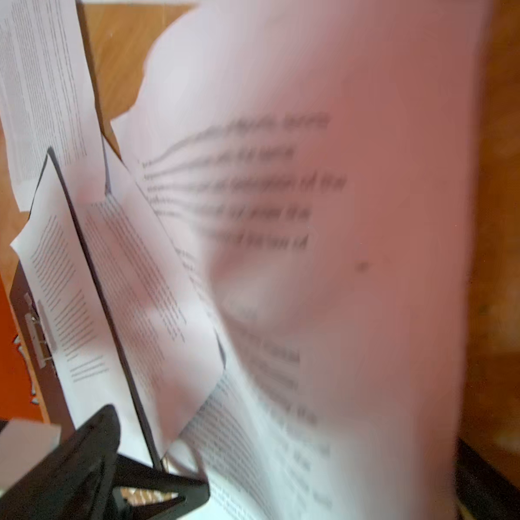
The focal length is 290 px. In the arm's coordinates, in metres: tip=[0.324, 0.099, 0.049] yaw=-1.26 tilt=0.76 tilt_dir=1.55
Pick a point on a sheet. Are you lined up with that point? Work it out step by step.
Sheet: at (30, 31)
Going straight down, the gripper lands at: (315, 368)
Offset right in the picture ~ -0.292 m
Offset up in the picture ~ 0.186 m
Picture right, in the arm's axes = (cos(yaw), sin(yaw)) = (cos(-1.26), sin(-1.26)) = (0.306, -0.952)
Picture up, in the arm's axes = (-sin(yaw), cos(yaw)) = (0.952, 0.306)
Move = offset right * picture right + offset up * picture up = -0.292 * (0.306, -0.952) + 0.186 * (0.952, 0.306) = (0.088, 0.335) m
Target = tip + move = (0.324, 0.099) + (0.088, 0.335) = (0.412, 0.434) m
Length of the move = sqrt(0.088**2 + 0.335**2) = 0.346 m
Lined up (within 0.02 m)? 0.346 >= 0.02, so no
